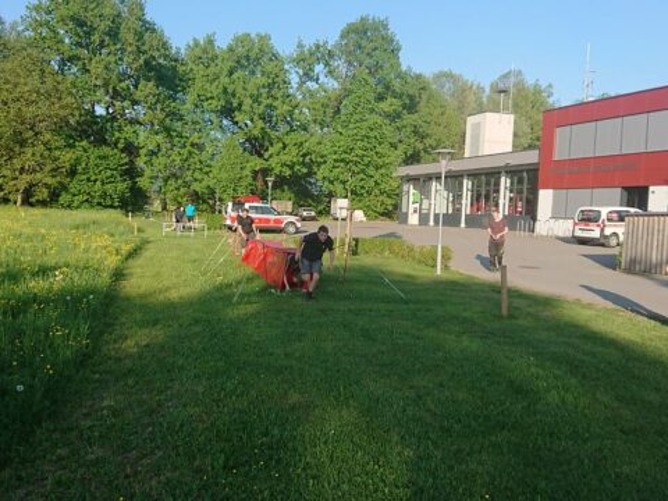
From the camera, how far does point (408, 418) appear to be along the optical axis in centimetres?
472

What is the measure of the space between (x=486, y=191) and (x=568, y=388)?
132 ft

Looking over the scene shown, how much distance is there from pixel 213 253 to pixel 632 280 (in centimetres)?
1148

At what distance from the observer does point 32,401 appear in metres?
4.54

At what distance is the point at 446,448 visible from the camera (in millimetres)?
4177

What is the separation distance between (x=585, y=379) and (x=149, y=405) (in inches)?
162

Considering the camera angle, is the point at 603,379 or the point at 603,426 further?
the point at 603,379

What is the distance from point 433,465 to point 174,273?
10.3 meters

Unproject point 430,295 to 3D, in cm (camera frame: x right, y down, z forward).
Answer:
(182, 85, 1133)

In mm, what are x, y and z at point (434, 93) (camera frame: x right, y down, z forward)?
(12150, -18909, 72695)

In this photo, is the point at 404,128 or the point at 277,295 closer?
the point at 277,295

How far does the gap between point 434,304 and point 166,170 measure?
4484 cm

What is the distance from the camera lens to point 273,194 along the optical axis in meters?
58.2

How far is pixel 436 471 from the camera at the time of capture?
3.84m

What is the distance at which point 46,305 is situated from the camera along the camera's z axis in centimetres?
733

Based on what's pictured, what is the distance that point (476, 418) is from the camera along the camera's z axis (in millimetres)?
4796

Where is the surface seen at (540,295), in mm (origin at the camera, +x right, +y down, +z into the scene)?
(4093, 897, 12022)

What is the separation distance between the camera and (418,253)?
18.2 m

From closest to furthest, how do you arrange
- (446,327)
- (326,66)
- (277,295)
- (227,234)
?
(446,327), (277,295), (227,234), (326,66)

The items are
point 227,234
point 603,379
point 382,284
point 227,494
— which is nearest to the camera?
point 227,494

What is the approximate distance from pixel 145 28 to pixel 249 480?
178ft

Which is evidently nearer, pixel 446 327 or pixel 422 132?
pixel 446 327

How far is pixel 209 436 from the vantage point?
425 cm
